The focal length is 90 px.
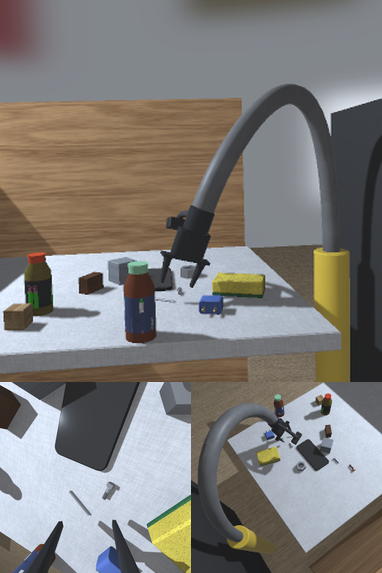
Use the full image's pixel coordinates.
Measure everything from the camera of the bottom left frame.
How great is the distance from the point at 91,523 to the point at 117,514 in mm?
47

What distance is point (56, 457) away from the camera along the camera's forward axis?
0.462 ft

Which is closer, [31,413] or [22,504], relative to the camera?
[31,413]

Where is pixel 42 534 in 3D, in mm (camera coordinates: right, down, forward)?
(-107, 116, 194)

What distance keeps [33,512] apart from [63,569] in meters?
0.14

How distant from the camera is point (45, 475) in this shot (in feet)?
0.51

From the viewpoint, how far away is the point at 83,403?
10.4cm

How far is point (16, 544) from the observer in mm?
1980

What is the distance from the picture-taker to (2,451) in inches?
6.78

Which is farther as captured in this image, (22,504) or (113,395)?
(22,504)

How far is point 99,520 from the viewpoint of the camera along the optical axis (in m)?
0.14

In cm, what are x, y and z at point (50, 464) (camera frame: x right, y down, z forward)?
(-6.8, -2.0, 14.7)

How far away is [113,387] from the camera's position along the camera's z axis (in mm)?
92

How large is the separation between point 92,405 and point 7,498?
0.24 meters

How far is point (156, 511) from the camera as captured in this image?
0.12 meters

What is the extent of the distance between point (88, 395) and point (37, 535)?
25.7 centimetres

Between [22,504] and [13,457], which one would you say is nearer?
[13,457]
